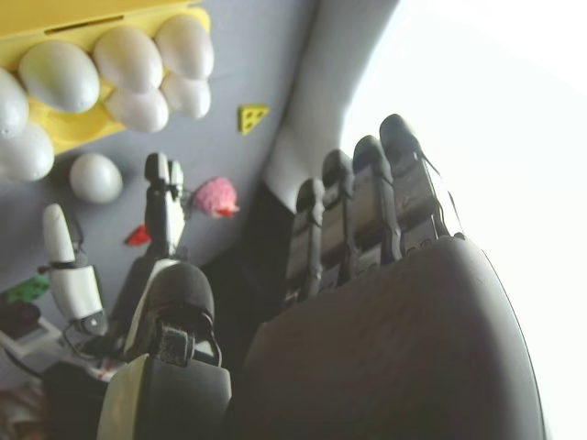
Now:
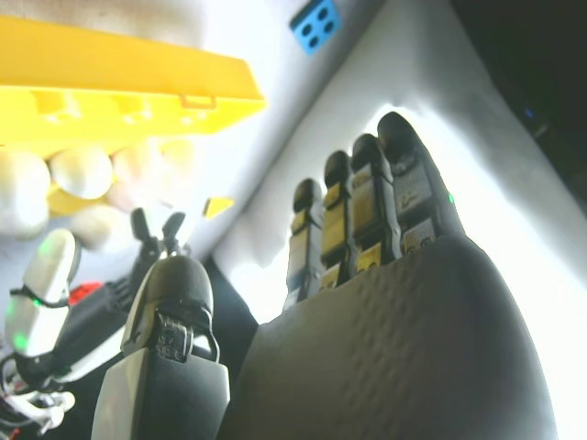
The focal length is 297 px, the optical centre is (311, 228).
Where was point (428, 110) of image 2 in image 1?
out of view
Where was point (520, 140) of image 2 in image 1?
out of view
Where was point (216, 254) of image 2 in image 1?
[266, 176]
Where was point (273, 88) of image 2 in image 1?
out of view
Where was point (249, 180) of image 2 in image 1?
[281, 75]
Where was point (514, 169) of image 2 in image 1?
out of view
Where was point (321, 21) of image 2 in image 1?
out of view
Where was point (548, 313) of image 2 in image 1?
out of view
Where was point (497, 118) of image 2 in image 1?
out of view
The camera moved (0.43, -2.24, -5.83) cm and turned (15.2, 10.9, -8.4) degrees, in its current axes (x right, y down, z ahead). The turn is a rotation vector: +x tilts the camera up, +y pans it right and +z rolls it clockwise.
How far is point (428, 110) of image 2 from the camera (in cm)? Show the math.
Match in image 1: out of view, so can't triangulate
Estimated depth ≈ 30.4 cm
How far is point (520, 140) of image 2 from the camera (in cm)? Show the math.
Match in image 1: out of view, so can't triangulate
Estimated depth ≈ 30.0 cm
